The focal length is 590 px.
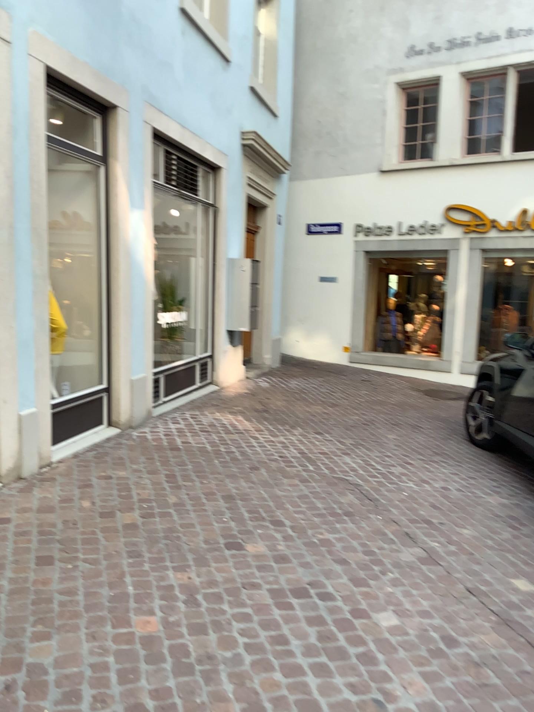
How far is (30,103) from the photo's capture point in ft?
11.8

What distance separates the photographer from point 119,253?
4855mm

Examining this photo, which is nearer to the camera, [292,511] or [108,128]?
[292,511]

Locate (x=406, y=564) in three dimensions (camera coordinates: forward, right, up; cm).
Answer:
(310, 73, -111)

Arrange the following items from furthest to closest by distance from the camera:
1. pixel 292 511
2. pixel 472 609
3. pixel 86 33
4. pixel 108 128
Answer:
pixel 108 128, pixel 86 33, pixel 292 511, pixel 472 609

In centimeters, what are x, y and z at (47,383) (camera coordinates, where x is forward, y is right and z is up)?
(392, -147, -20)

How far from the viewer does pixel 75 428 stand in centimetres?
443

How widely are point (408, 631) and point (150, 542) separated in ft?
4.33

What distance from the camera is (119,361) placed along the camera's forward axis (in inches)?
194

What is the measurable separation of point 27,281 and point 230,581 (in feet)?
7.34

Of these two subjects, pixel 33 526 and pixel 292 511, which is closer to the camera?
pixel 33 526

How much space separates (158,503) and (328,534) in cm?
102

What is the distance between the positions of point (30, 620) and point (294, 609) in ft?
3.51

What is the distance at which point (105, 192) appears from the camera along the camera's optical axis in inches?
189

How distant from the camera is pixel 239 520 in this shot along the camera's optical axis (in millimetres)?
3406

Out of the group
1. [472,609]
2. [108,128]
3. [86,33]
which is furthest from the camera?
[108,128]

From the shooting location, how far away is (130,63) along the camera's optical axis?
4789 millimetres

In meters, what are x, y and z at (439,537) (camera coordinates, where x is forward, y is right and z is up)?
(3.54, 1.03, -1.10)

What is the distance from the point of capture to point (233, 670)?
2107 millimetres

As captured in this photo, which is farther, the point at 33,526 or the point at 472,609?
the point at 33,526

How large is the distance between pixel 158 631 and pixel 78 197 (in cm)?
343

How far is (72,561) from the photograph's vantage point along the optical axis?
2.75m

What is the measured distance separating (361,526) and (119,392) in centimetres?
239
